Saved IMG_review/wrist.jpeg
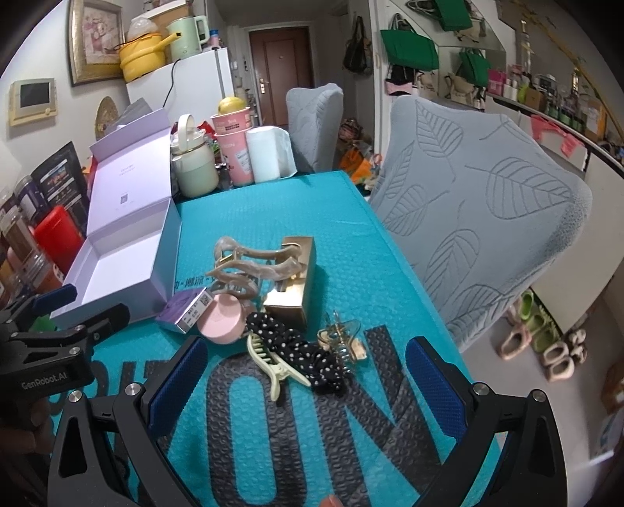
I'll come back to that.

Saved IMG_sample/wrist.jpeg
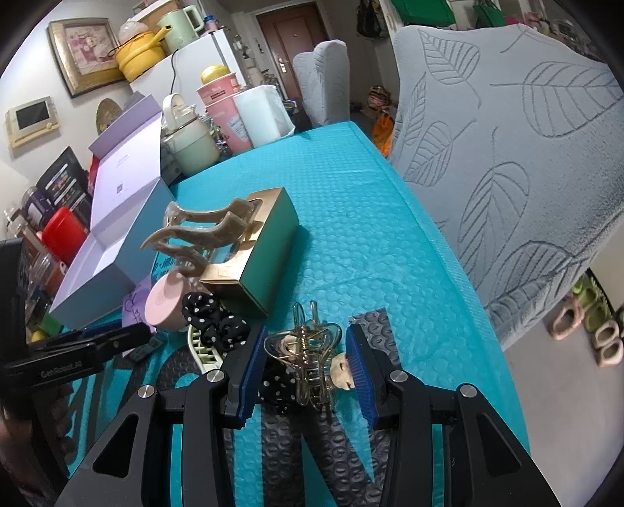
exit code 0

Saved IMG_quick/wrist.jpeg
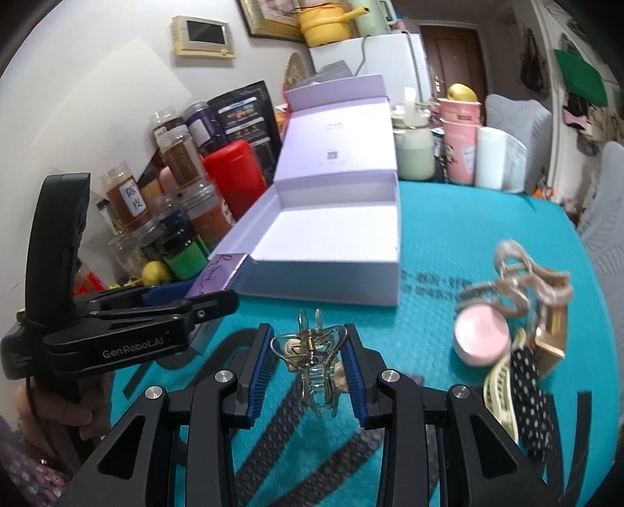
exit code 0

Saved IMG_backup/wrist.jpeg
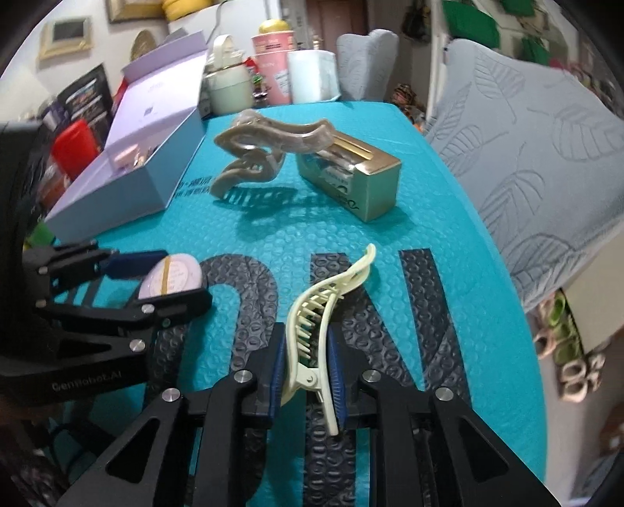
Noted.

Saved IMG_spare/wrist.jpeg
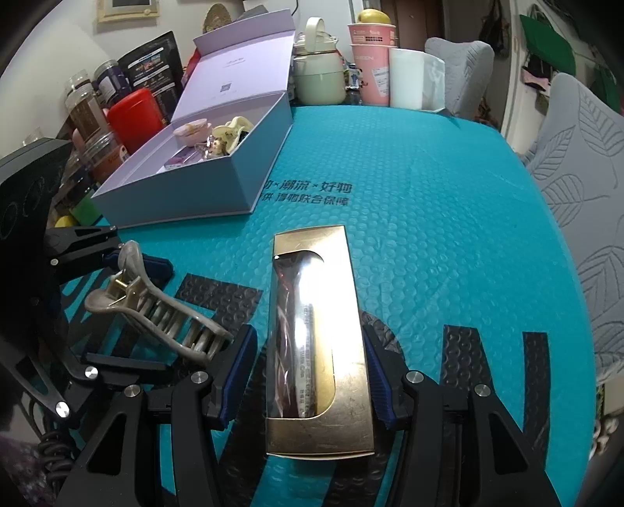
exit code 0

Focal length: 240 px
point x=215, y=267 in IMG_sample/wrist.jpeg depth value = 15.2 cm.
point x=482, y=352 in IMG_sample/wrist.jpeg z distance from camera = 10.1 cm.
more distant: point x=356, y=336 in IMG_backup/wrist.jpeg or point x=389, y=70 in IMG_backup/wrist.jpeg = Point x=389, y=70 in IMG_backup/wrist.jpeg.
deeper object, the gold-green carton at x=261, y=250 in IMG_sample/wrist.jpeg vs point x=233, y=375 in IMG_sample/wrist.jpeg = The gold-green carton at x=261, y=250 in IMG_sample/wrist.jpeg.
